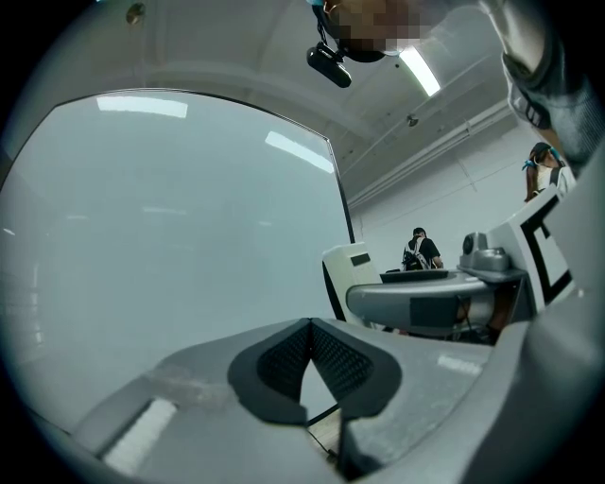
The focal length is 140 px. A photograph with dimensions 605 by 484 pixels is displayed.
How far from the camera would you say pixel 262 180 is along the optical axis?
0.280 meters

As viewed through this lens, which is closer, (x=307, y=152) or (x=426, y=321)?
(x=426, y=321)

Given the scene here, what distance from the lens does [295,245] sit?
29.2 cm

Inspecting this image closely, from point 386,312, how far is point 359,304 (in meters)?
0.021

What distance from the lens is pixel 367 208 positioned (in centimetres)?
283.8

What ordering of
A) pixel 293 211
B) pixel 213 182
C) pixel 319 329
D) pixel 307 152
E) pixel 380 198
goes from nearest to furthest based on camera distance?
pixel 319 329
pixel 213 182
pixel 293 211
pixel 307 152
pixel 380 198

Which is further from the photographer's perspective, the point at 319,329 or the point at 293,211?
the point at 293,211

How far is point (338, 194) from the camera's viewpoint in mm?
419

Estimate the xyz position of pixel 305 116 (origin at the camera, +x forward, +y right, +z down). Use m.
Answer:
(1.752, 0.005, -1.945)

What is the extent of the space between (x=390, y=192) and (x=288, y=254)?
2867mm

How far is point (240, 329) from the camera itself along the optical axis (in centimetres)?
19.7

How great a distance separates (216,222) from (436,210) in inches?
106.06

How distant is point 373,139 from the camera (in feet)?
6.235

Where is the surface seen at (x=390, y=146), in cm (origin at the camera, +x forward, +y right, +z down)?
(194.0, 145.4, -165.4)

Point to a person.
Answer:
(422, 249)

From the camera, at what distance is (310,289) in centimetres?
28.8

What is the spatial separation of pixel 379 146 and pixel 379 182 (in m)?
0.679

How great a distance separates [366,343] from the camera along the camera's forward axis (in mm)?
63

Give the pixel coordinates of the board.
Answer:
(170, 236)
